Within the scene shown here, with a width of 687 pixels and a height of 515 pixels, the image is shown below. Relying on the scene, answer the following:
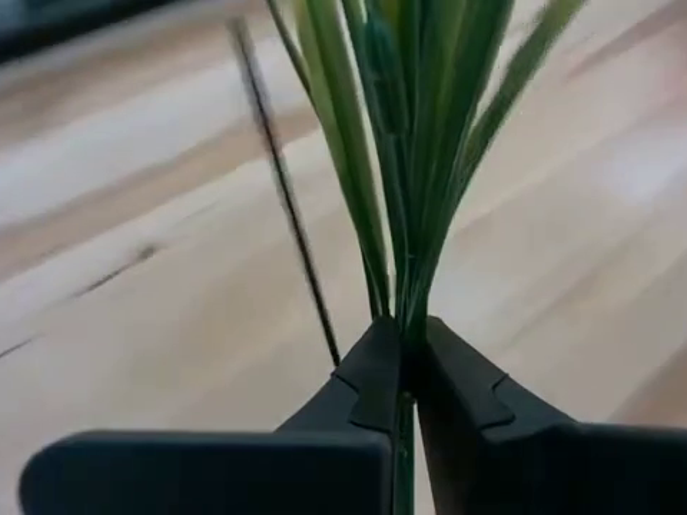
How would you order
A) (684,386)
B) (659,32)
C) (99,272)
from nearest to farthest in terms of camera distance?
(99,272) < (684,386) < (659,32)

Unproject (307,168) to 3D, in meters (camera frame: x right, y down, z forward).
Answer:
(-0.019, -0.048, 0.252)

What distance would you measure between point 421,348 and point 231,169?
0.602 feet

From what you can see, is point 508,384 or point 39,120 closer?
point 508,384

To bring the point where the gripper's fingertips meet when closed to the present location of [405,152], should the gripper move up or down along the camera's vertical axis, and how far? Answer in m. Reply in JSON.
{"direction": "up", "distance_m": 0.041}

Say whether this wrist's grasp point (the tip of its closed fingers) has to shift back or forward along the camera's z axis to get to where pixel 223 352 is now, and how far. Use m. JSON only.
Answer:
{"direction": "forward", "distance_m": 0.117}

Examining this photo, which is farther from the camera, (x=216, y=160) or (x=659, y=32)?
(x=659, y=32)

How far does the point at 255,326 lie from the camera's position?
0.757 ft

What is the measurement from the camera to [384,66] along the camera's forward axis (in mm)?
90

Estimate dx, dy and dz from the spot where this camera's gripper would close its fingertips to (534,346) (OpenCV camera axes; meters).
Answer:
(0.093, 0.030, 0.147)

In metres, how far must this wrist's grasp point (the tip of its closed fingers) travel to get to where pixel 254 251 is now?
0.145

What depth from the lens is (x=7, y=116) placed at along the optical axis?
0.752ft

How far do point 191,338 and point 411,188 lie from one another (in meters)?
0.164

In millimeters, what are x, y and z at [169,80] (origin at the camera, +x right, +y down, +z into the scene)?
(-91, -93, 248)

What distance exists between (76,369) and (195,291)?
0.061 metres

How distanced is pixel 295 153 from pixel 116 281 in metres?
0.109

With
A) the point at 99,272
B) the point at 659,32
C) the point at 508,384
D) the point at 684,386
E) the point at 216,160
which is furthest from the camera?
the point at 659,32

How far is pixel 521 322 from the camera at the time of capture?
0.257 meters

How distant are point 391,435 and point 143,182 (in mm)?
215

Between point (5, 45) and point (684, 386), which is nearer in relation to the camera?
point (5, 45)

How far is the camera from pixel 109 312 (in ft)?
0.722

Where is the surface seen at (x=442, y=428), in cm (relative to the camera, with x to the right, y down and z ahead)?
(1.6, 2.8, 7.5)

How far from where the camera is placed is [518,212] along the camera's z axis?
271 millimetres

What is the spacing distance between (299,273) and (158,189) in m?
0.082

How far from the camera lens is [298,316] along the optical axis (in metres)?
0.236

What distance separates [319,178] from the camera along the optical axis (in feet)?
0.827

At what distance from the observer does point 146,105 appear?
0.796 feet
